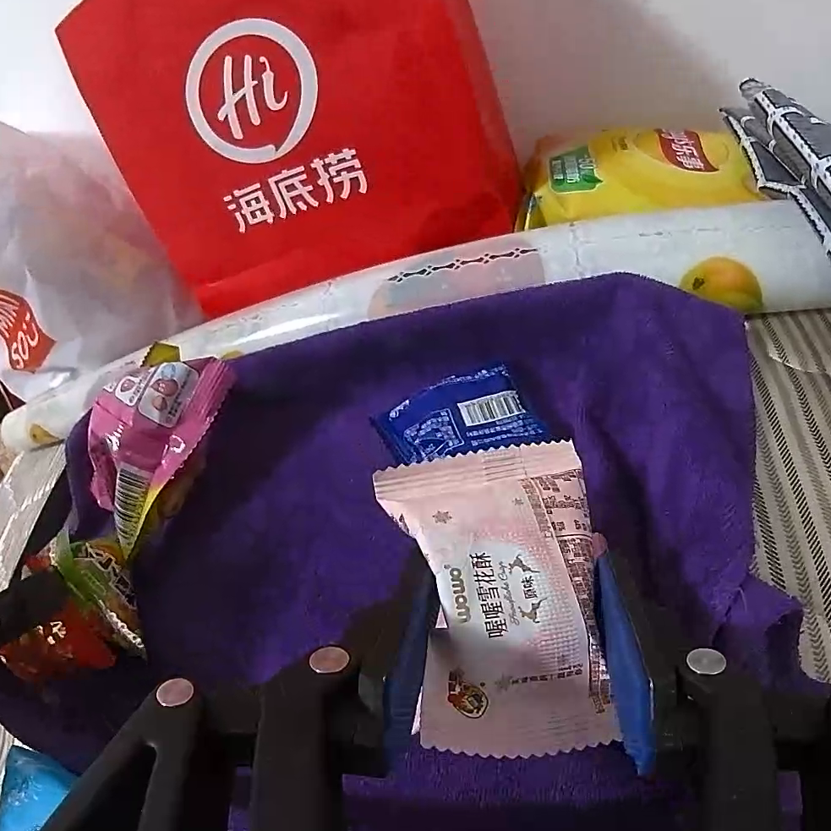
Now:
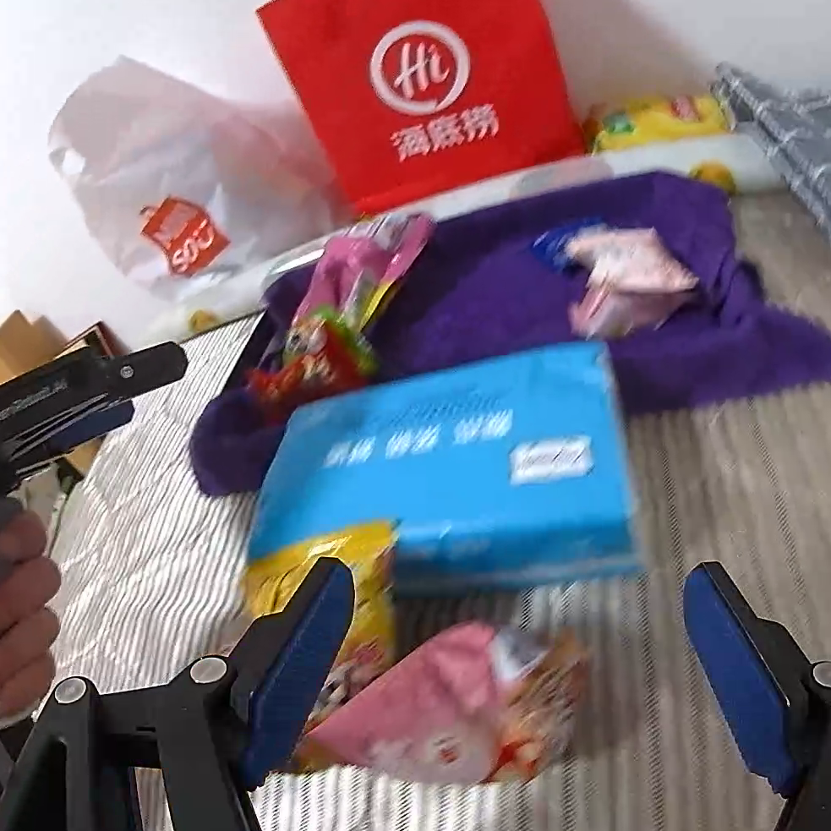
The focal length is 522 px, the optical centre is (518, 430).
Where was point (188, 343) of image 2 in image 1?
[39, 452]
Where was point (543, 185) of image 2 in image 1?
[422, 294]
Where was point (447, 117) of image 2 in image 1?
[293, 169]
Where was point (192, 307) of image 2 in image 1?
[30, 418]
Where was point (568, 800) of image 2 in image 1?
out of view
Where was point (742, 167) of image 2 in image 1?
[776, 268]
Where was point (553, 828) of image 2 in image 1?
out of view
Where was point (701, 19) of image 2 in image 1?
[716, 14]
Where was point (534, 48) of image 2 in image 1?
[423, 47]
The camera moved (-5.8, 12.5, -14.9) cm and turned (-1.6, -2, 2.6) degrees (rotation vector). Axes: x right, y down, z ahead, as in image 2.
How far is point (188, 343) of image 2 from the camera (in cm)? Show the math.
Same point in image 1: (39, 452)
Lens distortion: too large to triangulate
Depth by eye ≈ 48.3 cm
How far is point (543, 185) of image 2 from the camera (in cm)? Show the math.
Same point in image 1: (422, 294)
Lens distortion: too large to triangulate
Depth by eye ≈ 37.4 cm
